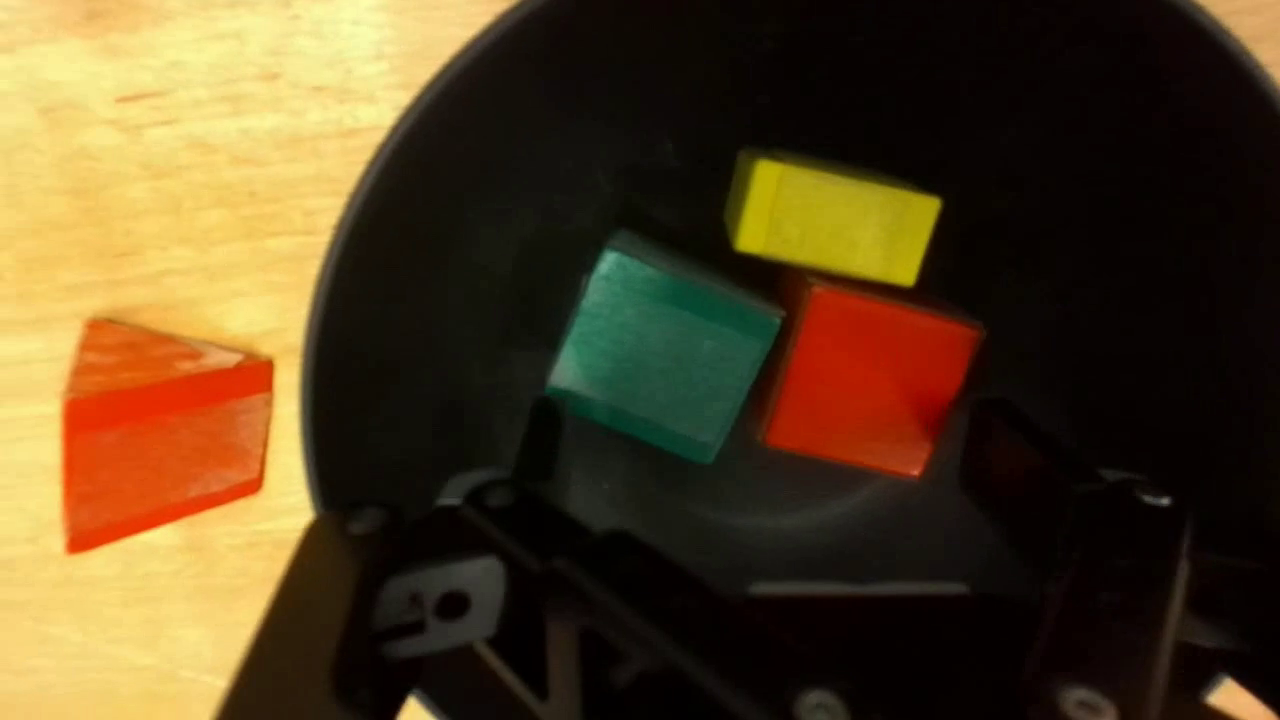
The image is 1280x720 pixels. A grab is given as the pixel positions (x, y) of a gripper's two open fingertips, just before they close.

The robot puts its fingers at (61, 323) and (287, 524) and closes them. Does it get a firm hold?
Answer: No

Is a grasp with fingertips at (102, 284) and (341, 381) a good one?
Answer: No

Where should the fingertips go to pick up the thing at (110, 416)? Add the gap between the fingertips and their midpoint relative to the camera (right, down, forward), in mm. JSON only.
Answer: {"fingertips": [[174, 292], [183, 547]], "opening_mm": 71, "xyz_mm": [-116, 16, 184]}

